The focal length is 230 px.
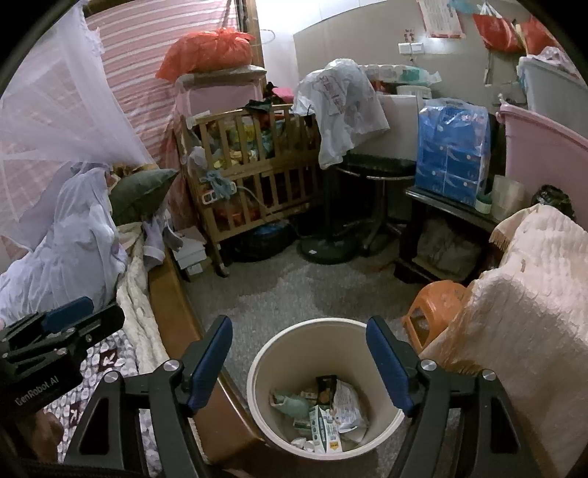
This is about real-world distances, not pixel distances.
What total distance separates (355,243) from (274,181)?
1.855 ft

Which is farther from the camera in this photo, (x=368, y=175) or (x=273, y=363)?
(x=368, y=175)

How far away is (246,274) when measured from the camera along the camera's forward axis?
1.187 m

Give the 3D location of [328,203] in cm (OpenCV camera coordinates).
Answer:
(17.3, -30.2, 115.6)

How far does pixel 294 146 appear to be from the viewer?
111.2 cm

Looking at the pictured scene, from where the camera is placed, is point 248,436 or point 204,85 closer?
point 248,436

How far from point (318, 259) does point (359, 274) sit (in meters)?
0.234

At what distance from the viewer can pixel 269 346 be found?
378 mm

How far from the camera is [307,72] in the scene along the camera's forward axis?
4.909ft

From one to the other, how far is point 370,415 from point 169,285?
541 mm

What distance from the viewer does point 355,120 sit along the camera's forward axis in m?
0.855

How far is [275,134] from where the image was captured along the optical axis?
102.4 cm

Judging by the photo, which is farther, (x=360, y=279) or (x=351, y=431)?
(x=360, y=279)

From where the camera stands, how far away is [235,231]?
3.747 ft

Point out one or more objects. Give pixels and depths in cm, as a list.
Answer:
- speckled grey floor [279,295]: 103.8 cm

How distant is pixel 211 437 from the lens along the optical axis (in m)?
0.185

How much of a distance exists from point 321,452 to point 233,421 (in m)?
0.259

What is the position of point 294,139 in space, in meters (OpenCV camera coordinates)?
(-0.004, -0.650, 1.095)
